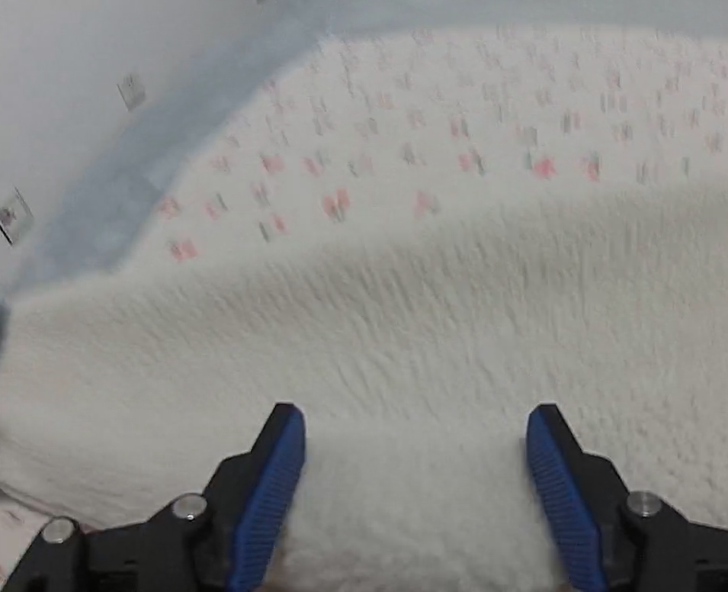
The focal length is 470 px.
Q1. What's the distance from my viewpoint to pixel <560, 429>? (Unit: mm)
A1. 102 millimetres

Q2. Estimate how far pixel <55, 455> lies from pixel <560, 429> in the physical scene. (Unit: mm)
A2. 177 millimetres

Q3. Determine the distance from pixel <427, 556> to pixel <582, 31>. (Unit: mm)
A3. 400 millimetres

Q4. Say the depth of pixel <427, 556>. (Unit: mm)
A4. 103 millimetres

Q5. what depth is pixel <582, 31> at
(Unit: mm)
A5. 322 millimetres

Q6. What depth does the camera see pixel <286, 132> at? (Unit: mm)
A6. 293 millimetres

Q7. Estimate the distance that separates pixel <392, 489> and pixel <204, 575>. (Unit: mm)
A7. 64 millimetres

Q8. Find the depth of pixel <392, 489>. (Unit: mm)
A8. 120 millimetres

